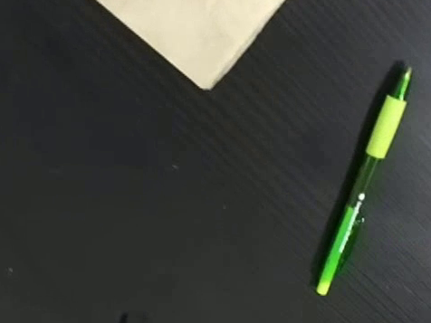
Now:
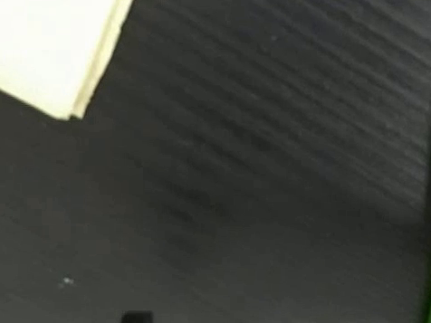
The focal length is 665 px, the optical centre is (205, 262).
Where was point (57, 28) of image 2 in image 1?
[212, 47]
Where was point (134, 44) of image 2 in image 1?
[244, 63]
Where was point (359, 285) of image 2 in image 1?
[313, 195]
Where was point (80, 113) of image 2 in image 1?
[210, 88]
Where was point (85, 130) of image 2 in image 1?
[207, 93]
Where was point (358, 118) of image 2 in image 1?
[332, 118]
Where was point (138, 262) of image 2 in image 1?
[214, 164]
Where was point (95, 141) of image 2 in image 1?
[212, 101]
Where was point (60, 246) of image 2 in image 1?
[177, 148]
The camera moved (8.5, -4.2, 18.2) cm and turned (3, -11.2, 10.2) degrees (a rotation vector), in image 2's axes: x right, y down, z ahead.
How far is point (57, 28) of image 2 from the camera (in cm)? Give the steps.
Match in image 1: (212, 47)
Lens distortion: small
Corrected for the turn = (212, 47) rotated by (-3, 11.2, -10.2) degrees = (307, 72)
Shift in x = 307 − 57 = 250 px
Pixels from centre = 307 − 205 = 102 px
Depth = (focal length × move right − pixels from centre × move ahead) / shift = (665 × 8.5 − 102 × 18.2) / 250 = (5652.5 − 1856.4) / 250 = 3796.1 / 250 = 15.2 cm
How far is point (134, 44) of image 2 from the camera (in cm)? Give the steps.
Match in image 1: (244, 63)
Lens distortion: small
Corrected for the turn = (244, 63) rotated by (-3, 11.2, -10.2) degrees = (342, 80)
Shift in x = 342 − 134 = 208 px
Pixels from centre = 342 − 205 = 137 px
Depth = (focal length × move right − pixels from centre × move ahead) / shift = (665 × 8.5 − 137 × 18.2) / 208 = (5652.5 − 2493.4) / 208 = 3159.1 / 208 = 15.2 cm
